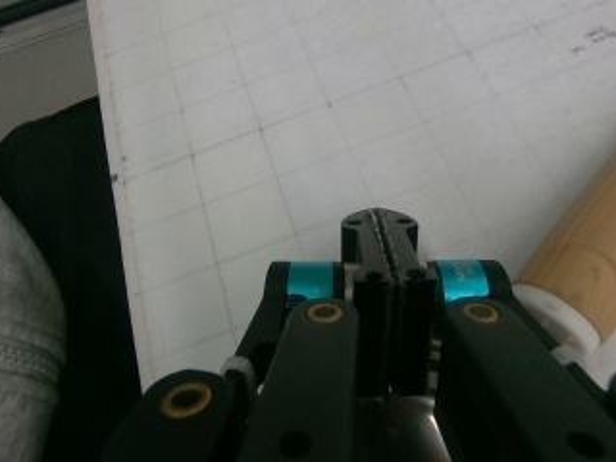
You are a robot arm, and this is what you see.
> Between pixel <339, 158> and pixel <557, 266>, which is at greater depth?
pixel <339, 158>
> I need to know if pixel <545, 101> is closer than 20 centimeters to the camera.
yep
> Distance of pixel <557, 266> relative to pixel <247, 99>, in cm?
10.6 centimeters
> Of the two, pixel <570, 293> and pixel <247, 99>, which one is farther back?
pixel <247, 99>
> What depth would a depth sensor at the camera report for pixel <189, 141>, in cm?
13.9 centimeters
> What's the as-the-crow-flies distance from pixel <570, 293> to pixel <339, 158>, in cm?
7.1 centimeters
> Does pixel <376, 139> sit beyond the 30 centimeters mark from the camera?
nope
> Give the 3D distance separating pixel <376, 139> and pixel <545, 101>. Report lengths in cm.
5.1 centimeters
